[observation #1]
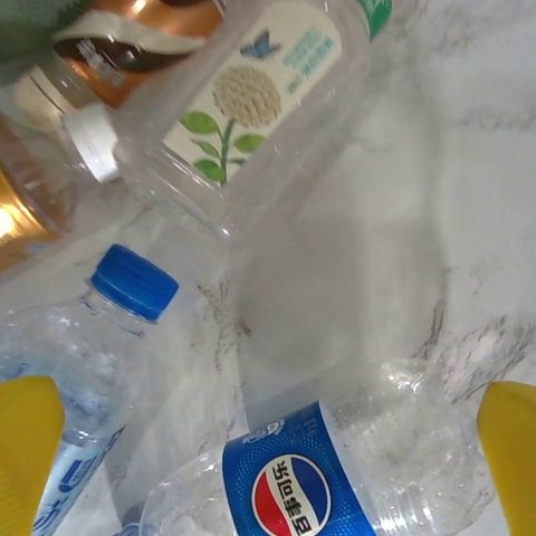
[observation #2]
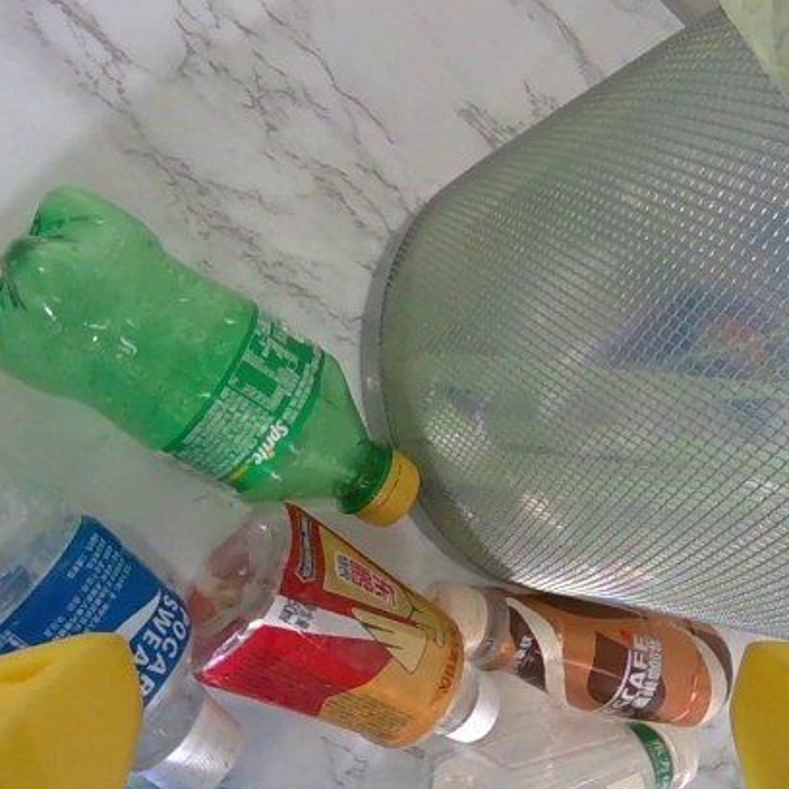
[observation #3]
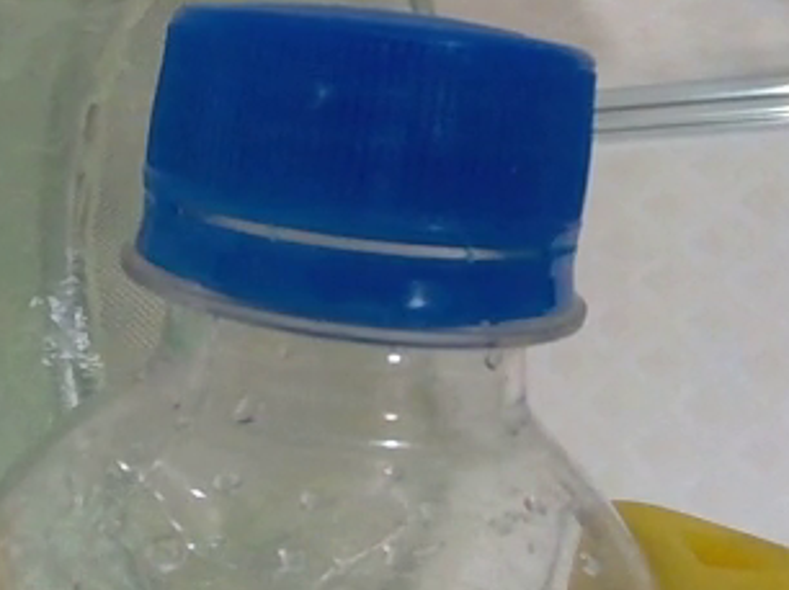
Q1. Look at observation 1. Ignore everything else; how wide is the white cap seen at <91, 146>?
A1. 1.6 cm

